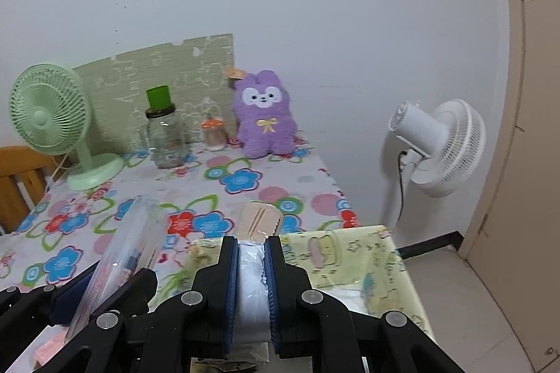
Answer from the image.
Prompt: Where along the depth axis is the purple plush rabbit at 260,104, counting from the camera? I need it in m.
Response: About 0.611m.

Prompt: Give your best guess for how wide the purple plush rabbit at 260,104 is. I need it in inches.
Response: It's about 4.9in across.

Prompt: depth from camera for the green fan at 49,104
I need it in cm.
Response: About 43.6cm from the camera.

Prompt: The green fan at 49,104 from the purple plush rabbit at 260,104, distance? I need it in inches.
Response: About 18.6in apart.

